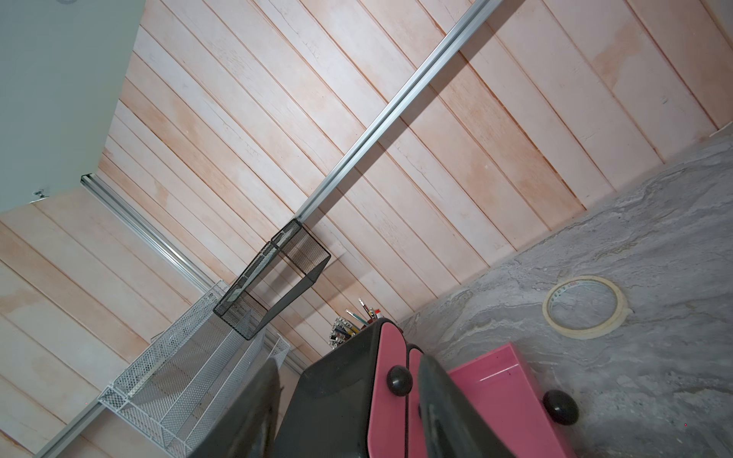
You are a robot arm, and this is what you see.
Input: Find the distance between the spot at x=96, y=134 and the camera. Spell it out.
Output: seventy-four centimetres
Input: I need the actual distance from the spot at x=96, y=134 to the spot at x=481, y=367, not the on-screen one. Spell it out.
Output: one hundred ten centimetres
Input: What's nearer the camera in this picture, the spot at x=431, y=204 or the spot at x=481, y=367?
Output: the spot at x=481, y=367
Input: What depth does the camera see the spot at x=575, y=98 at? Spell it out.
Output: forty-three centimetres
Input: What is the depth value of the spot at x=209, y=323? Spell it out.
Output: seventy-seven centimetres
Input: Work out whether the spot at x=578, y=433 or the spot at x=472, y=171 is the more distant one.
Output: the spot at x=472, y=171
